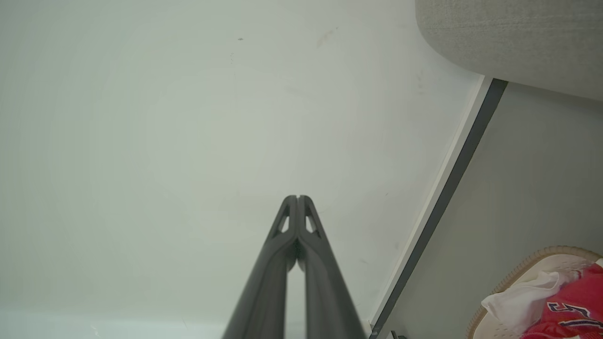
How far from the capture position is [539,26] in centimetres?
16.2

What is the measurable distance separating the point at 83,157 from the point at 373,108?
27.91 inches

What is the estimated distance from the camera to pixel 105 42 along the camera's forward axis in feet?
1.410

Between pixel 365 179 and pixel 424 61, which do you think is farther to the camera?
pixel 365 179

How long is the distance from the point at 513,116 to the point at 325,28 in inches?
17.80

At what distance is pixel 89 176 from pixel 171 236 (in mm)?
262

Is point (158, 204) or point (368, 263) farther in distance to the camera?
point (368, 263)

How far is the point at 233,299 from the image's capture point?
2.857 ft

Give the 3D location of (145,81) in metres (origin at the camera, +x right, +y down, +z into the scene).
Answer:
(-0.324, -0.223, 0.471)

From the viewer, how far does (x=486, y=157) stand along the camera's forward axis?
0.555m

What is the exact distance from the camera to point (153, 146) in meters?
0.546

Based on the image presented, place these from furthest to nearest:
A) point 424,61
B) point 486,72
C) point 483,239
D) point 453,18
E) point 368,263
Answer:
point 368,263, point 483,239, point 424,61, point 486,72, point 453,18

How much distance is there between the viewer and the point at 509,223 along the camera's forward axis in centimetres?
48.9

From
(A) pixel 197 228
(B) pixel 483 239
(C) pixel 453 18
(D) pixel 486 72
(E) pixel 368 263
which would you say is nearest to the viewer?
(C) pixel 453 18

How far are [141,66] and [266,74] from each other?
255mm

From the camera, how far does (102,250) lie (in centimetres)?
70.4

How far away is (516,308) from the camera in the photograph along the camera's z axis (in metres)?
0.348

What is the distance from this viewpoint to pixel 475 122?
21.26 inches

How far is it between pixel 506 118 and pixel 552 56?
0.431 metres

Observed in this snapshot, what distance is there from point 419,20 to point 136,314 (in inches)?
49.04

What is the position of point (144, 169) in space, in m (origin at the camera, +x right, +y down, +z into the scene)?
(-0.394, -0.046, 0.575)

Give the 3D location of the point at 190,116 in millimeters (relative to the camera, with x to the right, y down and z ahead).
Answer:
(-248, -161, 514)

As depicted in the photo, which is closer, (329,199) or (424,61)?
(424,61)
